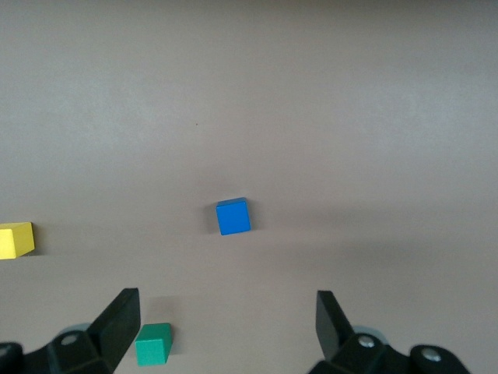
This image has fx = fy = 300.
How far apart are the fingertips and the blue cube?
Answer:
33.1 cm
